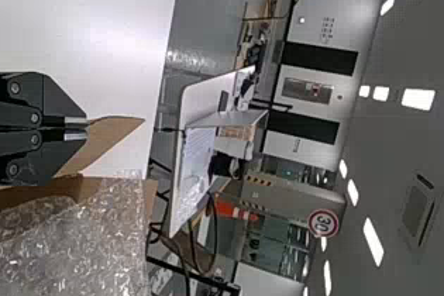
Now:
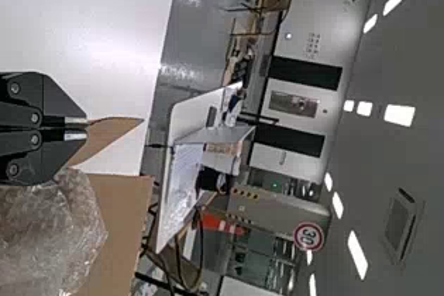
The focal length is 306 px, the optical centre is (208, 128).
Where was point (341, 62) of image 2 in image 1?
[357, 46]
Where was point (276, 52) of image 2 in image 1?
[289, 38]
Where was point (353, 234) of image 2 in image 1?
[368, 221]
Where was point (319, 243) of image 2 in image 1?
[333, 230]
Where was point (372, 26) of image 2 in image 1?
[390, 7]
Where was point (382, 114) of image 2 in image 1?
[400, 99]
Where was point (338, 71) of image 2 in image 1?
[354, 55]
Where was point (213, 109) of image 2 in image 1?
[225, 93]
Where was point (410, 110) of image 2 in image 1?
[430, 94]
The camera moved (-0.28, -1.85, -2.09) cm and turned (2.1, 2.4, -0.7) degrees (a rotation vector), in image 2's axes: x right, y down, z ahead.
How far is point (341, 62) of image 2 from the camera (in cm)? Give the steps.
Match in image 1: (357, 46)
Lens distortion: small
Without the rotation = (357, 46) rotated by (-2.1, -2.4, 0.7) degrees = (341, 61)
Parallax in y = 61 − 62 = -1 px, too small to triangulate
Depth by eye ≈ 920.5 cm
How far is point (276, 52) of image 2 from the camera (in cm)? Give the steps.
Match in image 1: (289, 38)
Lens distortion: small
Without the rotation = (289, 38) rotated by (-2.1, -2.4, 0.7) degrees = (276, 52)
Parallax in x = 276 − 276 = 0 px, too small to triangulate
Depth by eye ≈ 966.0 cm
